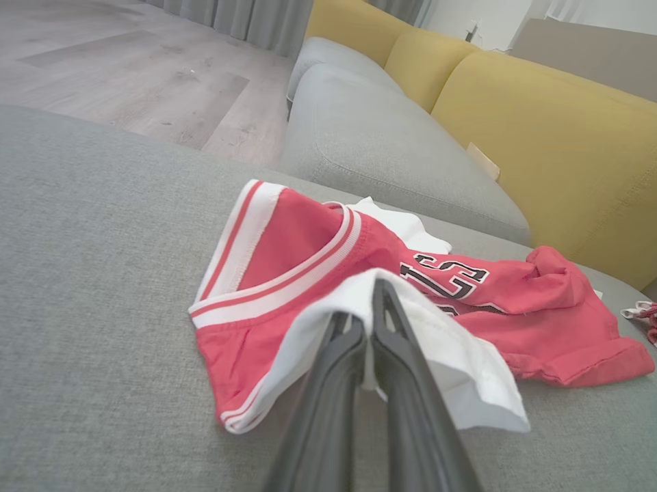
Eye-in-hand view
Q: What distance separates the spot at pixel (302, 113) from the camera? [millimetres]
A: Approximately 910 mm
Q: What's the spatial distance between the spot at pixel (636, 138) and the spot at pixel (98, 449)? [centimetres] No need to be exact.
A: Approximately 91 cm
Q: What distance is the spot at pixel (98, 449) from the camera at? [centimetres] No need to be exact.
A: Approximately 14 cm
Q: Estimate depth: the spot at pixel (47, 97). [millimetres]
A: Approximately 1151 mm
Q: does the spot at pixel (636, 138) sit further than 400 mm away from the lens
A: Yes
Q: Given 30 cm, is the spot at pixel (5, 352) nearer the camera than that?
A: Yes
